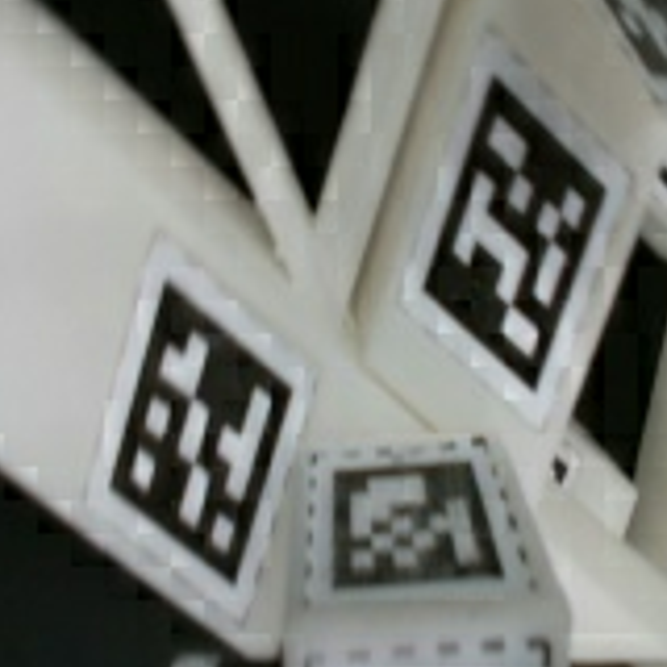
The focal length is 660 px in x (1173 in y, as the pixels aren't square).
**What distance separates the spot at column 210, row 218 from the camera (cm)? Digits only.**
9.9

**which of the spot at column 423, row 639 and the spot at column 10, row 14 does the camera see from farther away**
spot at column 10, row 14

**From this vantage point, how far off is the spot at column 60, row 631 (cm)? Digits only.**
20.8

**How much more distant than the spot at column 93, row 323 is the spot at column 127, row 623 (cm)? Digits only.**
11.2

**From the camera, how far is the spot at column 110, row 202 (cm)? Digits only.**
9.5

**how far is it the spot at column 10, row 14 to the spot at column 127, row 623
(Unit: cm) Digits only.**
13.9

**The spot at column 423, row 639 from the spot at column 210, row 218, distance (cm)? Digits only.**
5.1

